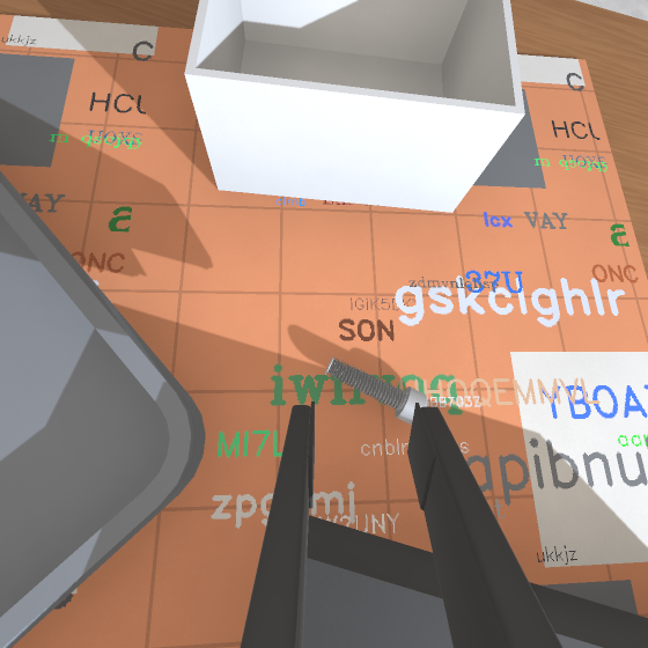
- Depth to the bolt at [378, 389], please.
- about 13.6 cm
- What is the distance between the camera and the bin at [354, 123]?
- about 12.5 cm
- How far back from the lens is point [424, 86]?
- about 18.7 cm
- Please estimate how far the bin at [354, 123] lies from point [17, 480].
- about 16.3 cm
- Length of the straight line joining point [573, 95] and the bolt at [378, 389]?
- about 19.5 cm
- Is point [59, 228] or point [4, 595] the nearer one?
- point [4, 595]
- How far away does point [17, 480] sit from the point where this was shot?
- about 12.3 cm
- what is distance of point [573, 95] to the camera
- about 19.9 cm
